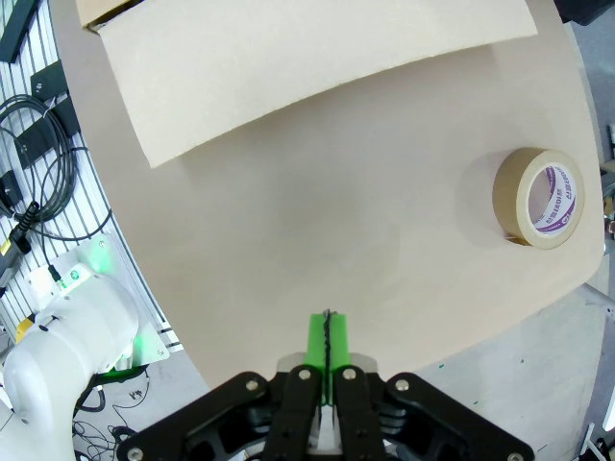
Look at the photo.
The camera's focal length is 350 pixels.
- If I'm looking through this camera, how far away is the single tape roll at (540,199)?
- approximately 351 millimetres
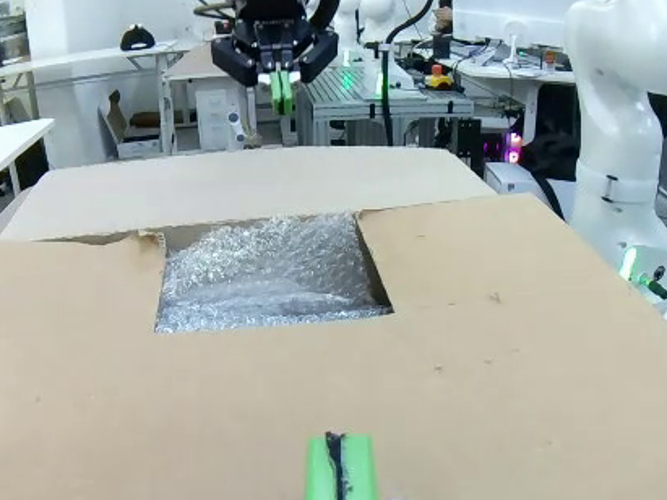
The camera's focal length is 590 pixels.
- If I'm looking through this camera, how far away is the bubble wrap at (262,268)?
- approximately 303 millimetres
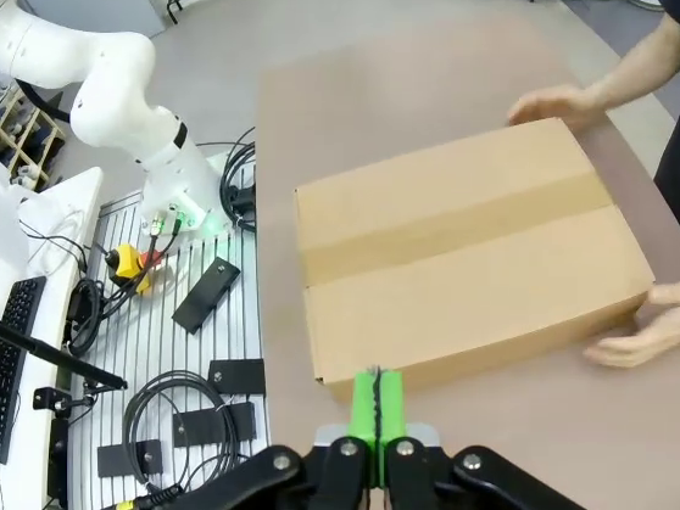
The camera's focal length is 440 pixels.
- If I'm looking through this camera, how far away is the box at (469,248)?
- approximately 427 millimetres
